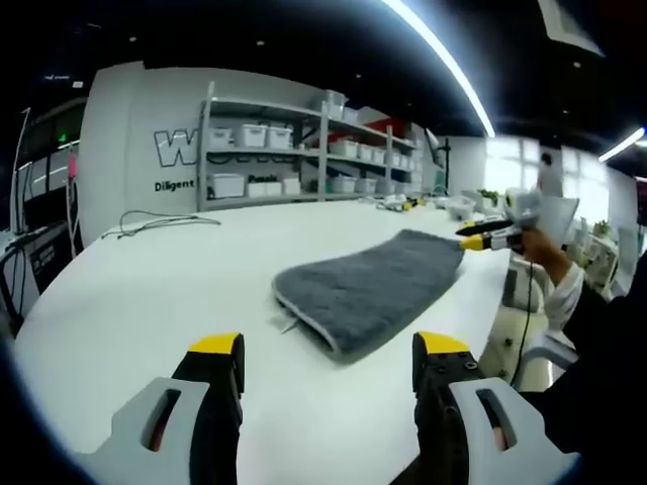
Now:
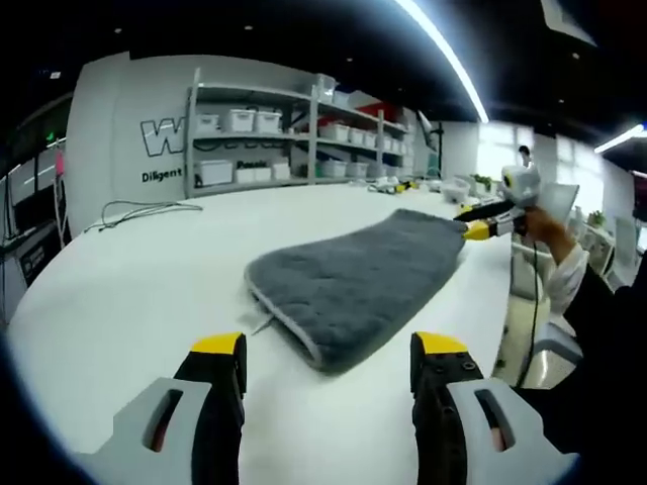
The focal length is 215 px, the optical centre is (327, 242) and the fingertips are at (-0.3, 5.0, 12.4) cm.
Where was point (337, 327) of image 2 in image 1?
[351, 326]
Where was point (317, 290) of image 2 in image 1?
[335, 299]
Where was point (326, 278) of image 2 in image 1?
[341, 289]
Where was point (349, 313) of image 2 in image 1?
[360, 316]
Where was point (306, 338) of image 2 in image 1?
[327, 335]
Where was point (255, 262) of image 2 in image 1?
[280, 275]
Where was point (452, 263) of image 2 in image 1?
[450, 276]
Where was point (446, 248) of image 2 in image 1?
[445, 264]
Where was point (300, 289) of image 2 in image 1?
[323, 298]
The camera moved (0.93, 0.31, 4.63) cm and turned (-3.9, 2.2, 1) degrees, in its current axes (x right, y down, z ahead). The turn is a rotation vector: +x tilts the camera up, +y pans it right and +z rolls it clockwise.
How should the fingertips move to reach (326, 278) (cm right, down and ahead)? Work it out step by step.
Same point in image 1: (341, 289)
Lens distortion: small
Corrected for the turn = (341, 289) rotated by (3.9, -2.2, -1) degrees = (333, 274)
Shift in x = 333 - 326 = 7 px, too small to triangulate
Depth: about 21.8 cm
Right of the camera = (x - centre x) * depth / focal length = (326 - 327) * 21.8 / 215 = -0.1 cm
Down from the camera = (y - centre y) * depth / focal length = (278 - 242) * 21.8 / 215 = 3.7 cm
From the fingertips = (right, down, depth) - fingertips = (-0.1, 3.7, 21.8) - (-0.3, 5.0, 12.4) = (0.2, -1.3, 9.4) cm
Would closing now pinch that exact spot? no
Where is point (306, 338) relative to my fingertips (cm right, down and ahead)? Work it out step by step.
Same point in image 1: (327, 335)
Lens distortion: small
Corrected for the turn = (327, 335) rotated by (3.9, -2.2, -1) degrees = (320, 318)
Shift in y = 318 - 338 = -20 px
Pixels from centre = 318 - 242 = 76 px
Depth = (focal length * move down - pixels from centre * move ahead) / shift = (215 * 0.31 - 76 * 4.63) / (-20) = (66.65 - 351.88) / (-20) = -285.23 / (-20) = 14.3 cm
Right of the camera: about -1.5 cm
Down from the camera: about 6.9 cm
From the fingertips = (right, down, depth) - fingertips = (-1.5, 6.9, 14.3) - (-0.3, 5.0, 12.4) = (-1.2, 1.9, 1.9) cm
Would closing now pinch that exact spot? no
